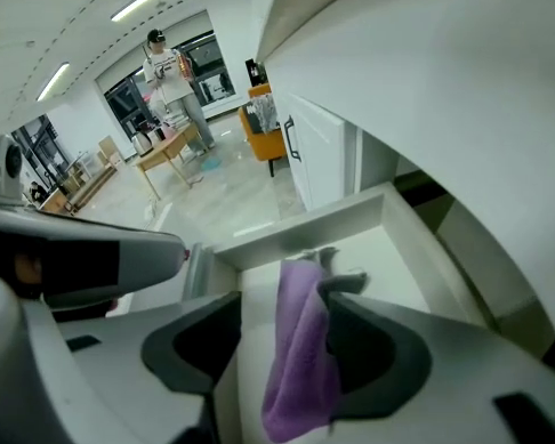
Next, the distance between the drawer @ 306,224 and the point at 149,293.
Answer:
About 16.0 cm.
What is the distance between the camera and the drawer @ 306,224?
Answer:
About 18.0 cm.
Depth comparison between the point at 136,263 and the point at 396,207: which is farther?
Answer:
The point at 396,207.
